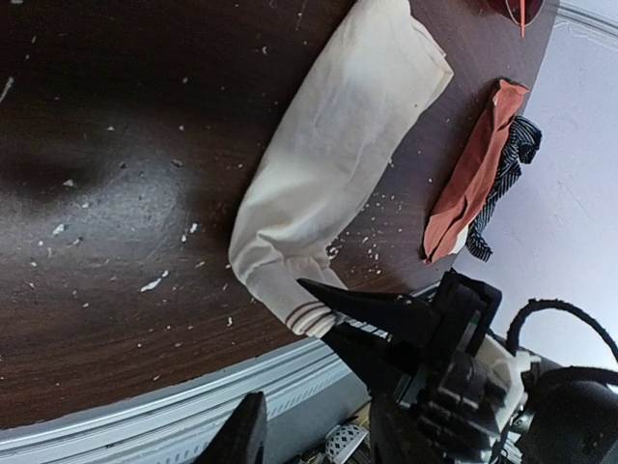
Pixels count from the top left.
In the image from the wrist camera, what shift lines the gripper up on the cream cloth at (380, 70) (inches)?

1.4 inches right / 4.2 inches up

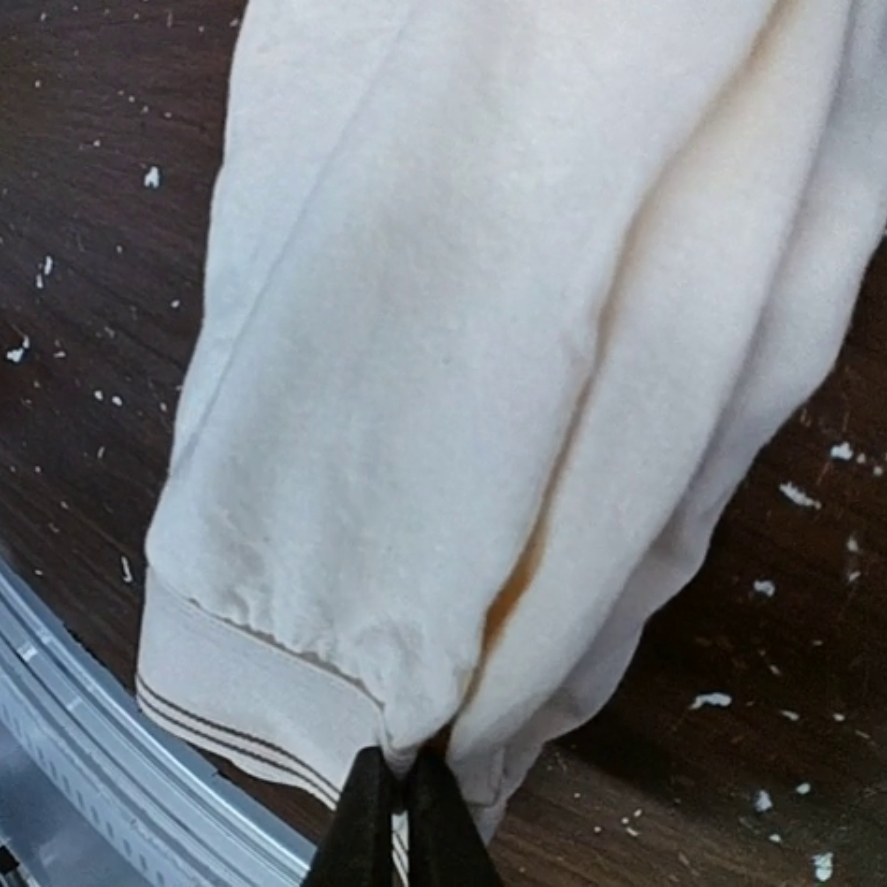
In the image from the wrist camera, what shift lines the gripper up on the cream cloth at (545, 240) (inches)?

0.6 inches right / 3.1 inches up

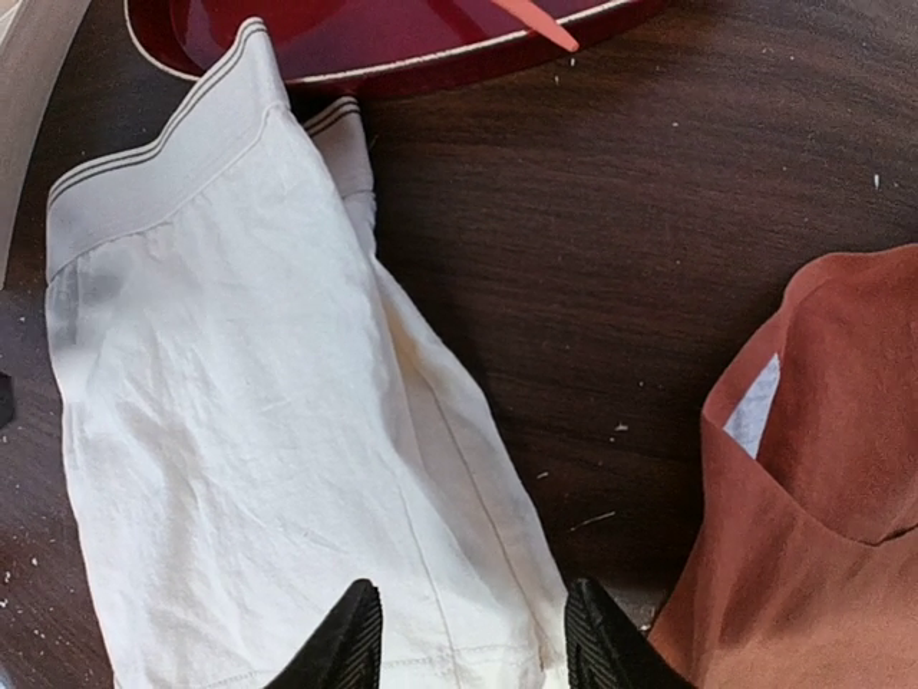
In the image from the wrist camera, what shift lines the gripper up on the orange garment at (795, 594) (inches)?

3.4 inches right / 0.5 inches down

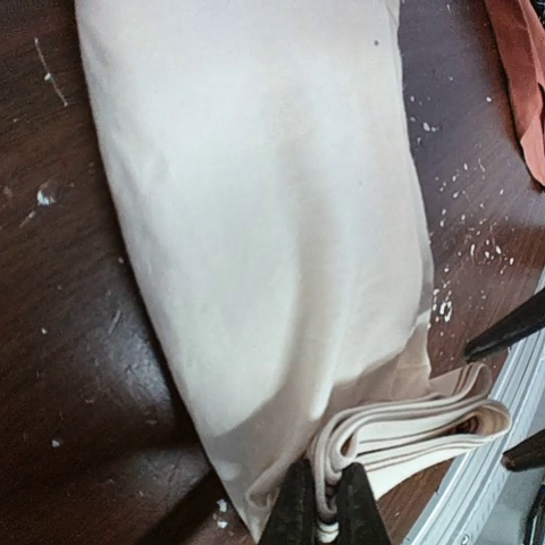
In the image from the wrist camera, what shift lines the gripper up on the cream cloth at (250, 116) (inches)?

0.8 inches left / 3.4 inches up

